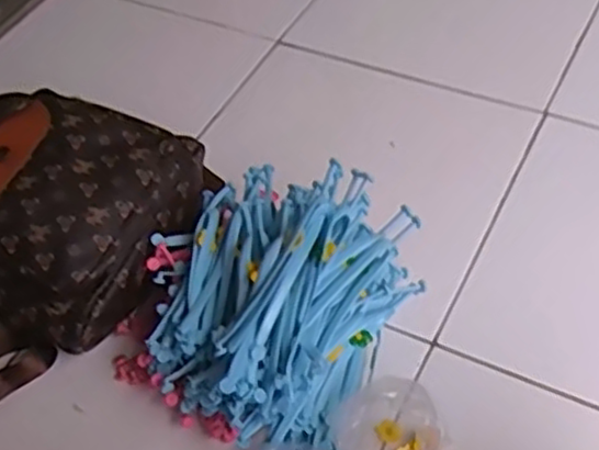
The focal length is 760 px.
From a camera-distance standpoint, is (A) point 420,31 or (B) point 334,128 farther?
(A) point 420,31

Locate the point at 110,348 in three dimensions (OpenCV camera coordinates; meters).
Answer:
(-0.198, 0.129, 0.776)

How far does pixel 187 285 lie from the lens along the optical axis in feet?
2.36

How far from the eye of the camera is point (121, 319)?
78.2 cm

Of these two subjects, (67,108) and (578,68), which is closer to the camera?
(67,108)

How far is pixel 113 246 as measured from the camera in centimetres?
73.5

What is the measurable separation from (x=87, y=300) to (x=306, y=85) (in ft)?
1.57

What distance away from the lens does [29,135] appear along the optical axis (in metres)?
0.78

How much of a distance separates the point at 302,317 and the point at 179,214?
212 millimetres

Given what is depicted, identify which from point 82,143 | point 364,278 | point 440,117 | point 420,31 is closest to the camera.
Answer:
point 364,278

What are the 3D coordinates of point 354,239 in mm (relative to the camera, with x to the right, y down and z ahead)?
(52, 15, 716)

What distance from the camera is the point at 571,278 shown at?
2.779 ft

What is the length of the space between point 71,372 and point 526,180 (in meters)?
0.57

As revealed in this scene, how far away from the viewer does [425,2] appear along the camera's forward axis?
134.3 centimetres

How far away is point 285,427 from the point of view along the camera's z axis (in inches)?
26.21

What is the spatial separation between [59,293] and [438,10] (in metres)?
0.90

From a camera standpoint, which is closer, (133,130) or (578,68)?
(133,130)

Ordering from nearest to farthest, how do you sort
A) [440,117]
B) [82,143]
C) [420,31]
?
[82,143], [440,117], [420,31]

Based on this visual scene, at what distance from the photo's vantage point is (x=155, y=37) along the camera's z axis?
1080 mm

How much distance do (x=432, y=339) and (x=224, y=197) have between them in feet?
0.86

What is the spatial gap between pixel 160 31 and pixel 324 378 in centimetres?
61.6

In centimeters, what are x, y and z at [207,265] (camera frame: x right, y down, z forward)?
(-8.9, 4.0, 73.3)

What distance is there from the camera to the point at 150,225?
76.1 centimetres
